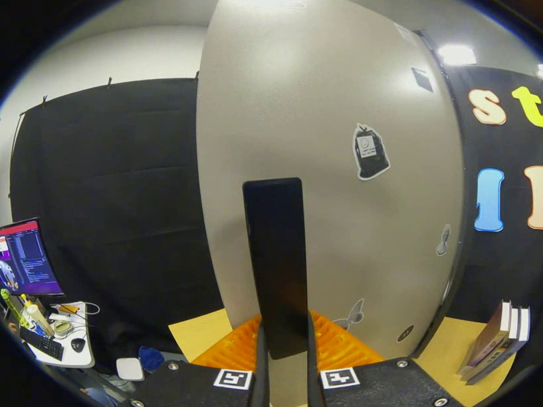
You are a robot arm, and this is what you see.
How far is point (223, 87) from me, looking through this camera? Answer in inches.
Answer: 4.5 in.
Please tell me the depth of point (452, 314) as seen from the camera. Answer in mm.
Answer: 607 mm.
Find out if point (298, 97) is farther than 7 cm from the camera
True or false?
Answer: True.
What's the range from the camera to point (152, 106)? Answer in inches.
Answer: 27.2 in.
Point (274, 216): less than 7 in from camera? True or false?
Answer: True.
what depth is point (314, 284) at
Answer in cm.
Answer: 15.5 cm.
